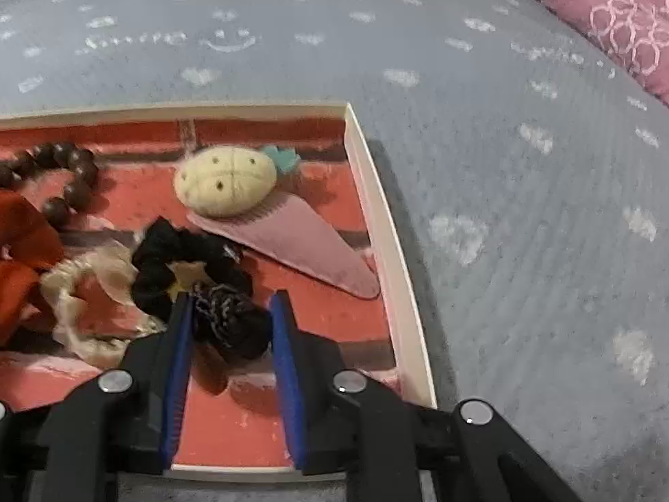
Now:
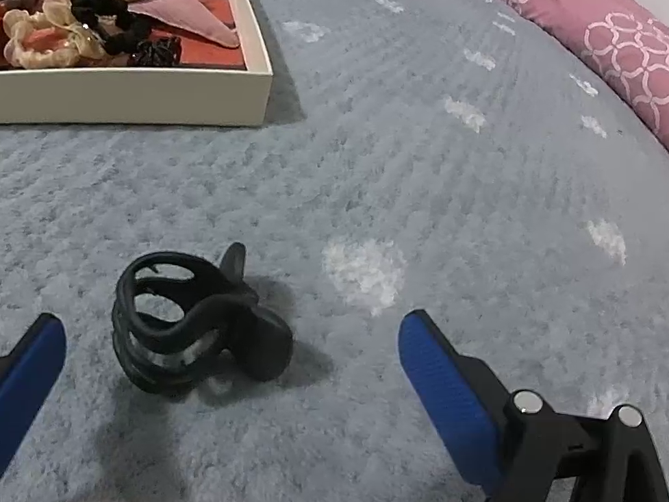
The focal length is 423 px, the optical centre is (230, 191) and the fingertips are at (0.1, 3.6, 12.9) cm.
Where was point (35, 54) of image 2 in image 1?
[98, 346]
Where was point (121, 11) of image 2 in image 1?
[212, 257]
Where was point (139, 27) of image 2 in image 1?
[245, 282]
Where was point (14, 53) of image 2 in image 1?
[69, 342]
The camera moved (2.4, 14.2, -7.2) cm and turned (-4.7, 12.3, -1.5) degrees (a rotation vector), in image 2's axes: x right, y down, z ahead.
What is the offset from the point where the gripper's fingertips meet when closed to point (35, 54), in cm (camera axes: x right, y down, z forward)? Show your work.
Match in image 1: (98, 346)
Lens distortion: too large to triangulate
Estimated depth ~ 23.9 cm
Right of the camera ~ -12.4 cm
Down from the camera ~ -8.8 cm
Offset = (right, down, depth) - fingertips = (-12.4, -8.8, 23.9) - (0.1, 3.6, 12.9) = (-12.5, -12.4, 11.0) cm
Between the fingers? no
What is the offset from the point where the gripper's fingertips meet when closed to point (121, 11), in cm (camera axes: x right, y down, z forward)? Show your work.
Match in image 1: (212, 257)
Lens distortion: too large to triangulate
Estimated depth ~ 27.4 cm
Right of the camera ~ -7.7 cm
Down from the camera ~ -12.8 cm
Offset = (right, down, depth) - fingertips = (-7.7, -12.8, 27.4) - (0.1, 3.6, 12.9) = (-7.8, -16.4, 14.5) cm
Between the fingers? no
